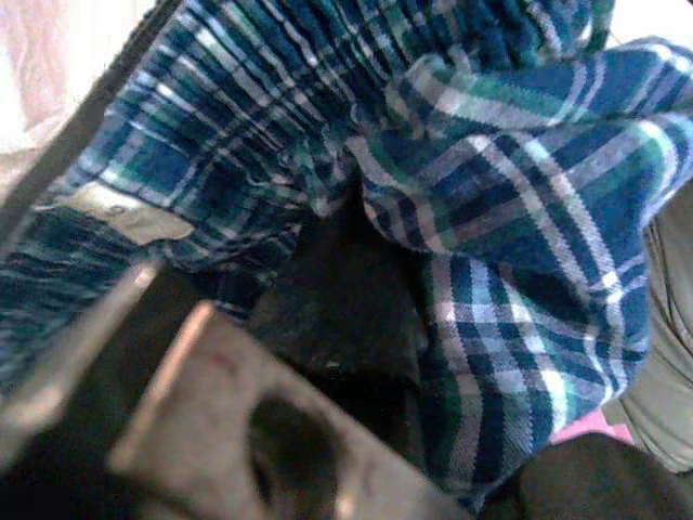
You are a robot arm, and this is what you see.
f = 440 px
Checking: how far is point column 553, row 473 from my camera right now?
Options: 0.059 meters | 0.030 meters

0.059 meters

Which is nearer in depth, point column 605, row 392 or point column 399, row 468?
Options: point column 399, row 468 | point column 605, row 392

point column 399, row 468

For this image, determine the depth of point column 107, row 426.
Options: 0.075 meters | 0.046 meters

0.046 meters

